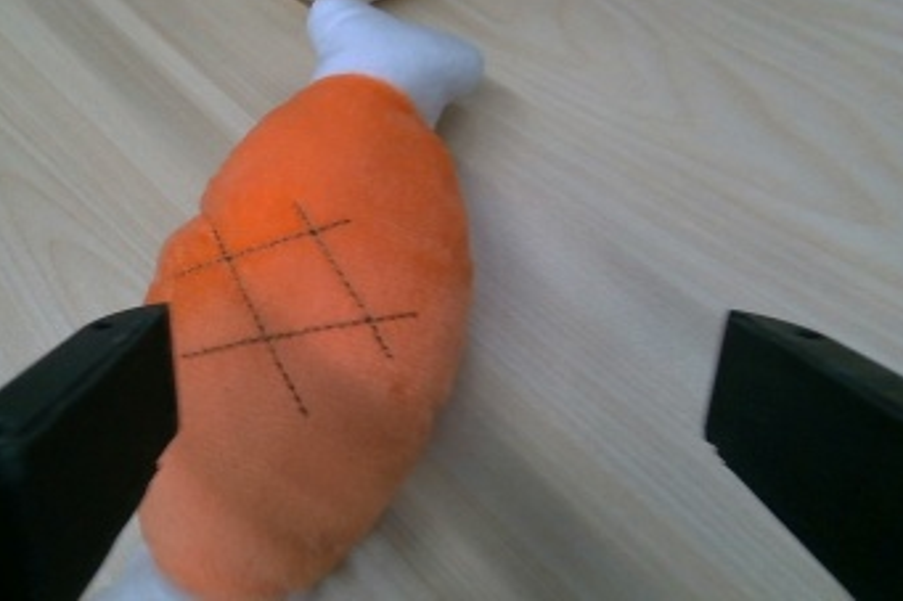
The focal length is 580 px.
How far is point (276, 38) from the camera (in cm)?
21.2
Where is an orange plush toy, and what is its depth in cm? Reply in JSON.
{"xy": [311, 281], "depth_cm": 12.2}
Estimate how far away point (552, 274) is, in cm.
16.6
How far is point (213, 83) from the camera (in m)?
0.209
